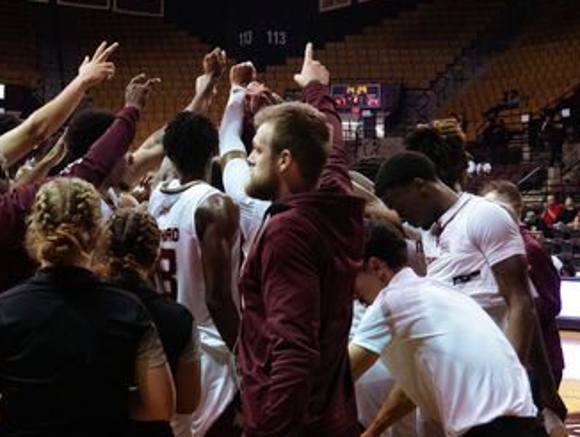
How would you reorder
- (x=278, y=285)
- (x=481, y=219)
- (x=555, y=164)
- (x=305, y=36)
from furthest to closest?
(x=305, y=36) > (x=555, y=164) > (x=481, y=219) > (x=278, y=285)

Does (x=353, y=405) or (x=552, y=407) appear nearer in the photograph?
(x=353, y=405)

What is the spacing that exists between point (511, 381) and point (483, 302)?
0.99 m

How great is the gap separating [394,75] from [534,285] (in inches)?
738

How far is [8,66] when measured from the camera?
22.6 m

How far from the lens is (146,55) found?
2383cm

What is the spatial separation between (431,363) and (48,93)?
20.6 meters

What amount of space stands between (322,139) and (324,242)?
280mm

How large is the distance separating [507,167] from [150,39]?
880cm

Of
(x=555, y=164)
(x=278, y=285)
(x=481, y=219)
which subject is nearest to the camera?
(x=278, y=285)

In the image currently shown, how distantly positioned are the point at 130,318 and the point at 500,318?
1812 millimetres

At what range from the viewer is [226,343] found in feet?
12.2

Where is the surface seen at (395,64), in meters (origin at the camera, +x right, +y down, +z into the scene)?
(2.30, -3.36, 23.35)

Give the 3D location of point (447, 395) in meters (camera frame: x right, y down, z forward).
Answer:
(0.41, 0.46, 2.86)

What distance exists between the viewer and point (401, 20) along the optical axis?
24.3m

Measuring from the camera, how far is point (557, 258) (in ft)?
49.1

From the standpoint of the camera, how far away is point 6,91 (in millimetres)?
21991

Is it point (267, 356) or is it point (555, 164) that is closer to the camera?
point (267, 356)

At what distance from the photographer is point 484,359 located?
285 centimetres

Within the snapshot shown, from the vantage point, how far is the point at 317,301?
256 cm

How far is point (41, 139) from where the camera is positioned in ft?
12.1

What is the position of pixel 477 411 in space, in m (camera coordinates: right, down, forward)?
(0.47, 0.49, 2.81)

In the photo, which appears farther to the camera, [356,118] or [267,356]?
[356,118]
